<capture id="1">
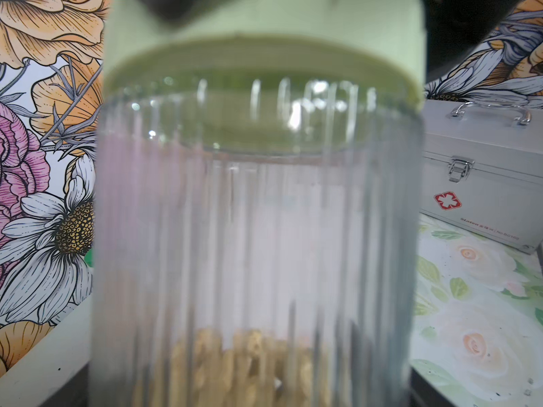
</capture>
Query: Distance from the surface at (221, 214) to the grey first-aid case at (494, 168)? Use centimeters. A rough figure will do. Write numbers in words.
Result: Forty-nine centimetres.
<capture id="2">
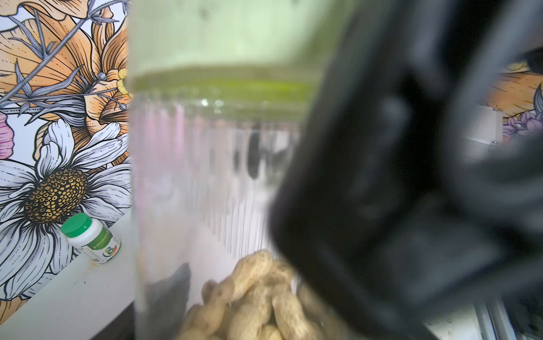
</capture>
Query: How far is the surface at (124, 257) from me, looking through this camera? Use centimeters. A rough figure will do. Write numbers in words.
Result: Forty centimetres.
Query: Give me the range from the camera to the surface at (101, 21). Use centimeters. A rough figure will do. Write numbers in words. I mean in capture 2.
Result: Thirty-seven centimetres.
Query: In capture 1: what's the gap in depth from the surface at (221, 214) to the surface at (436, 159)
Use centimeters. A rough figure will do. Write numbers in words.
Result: Thirty-seven centimetres.
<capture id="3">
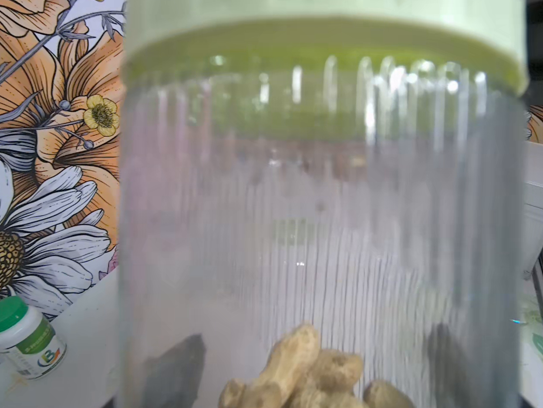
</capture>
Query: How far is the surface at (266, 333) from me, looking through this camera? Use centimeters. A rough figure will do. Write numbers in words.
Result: Eight centimetres.
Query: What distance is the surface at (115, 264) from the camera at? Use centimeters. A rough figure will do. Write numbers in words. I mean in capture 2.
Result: Thirty-nine centimetres.
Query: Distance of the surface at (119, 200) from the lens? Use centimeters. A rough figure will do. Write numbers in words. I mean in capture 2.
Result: Forty-eight centimetres.
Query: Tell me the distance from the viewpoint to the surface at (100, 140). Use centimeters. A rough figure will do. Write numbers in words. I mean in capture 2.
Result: Forty-one centimetres.
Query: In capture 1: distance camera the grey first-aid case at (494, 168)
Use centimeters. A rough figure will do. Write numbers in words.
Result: Forty centimetres.
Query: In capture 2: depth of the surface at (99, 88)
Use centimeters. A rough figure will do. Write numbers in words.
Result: Thirty-nine centimetres.
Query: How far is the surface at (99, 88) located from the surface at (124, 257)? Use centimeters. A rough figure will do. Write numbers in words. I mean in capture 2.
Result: Thirty-three centimetres.
